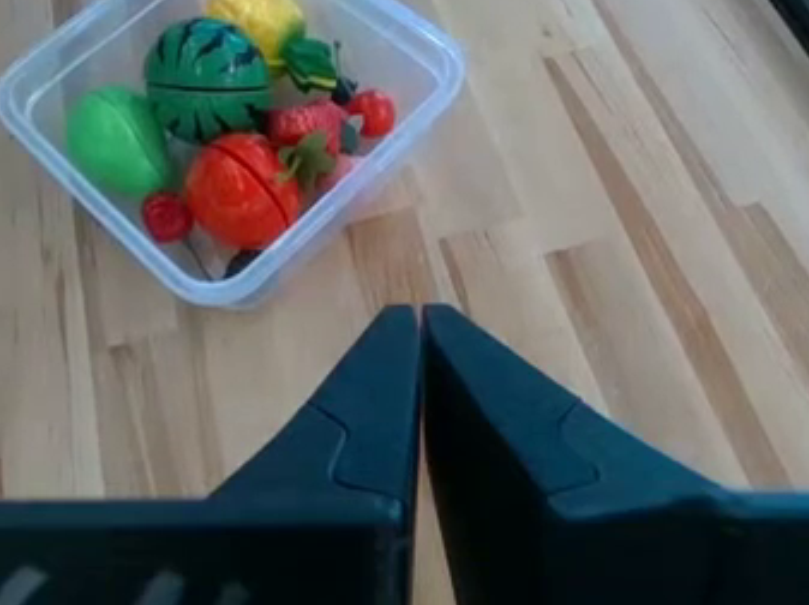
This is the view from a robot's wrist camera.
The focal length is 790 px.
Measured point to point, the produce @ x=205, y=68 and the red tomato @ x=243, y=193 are 0.063 m apart.
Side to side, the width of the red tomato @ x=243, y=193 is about 0.047 m.
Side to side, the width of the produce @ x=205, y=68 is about 0.059 m.
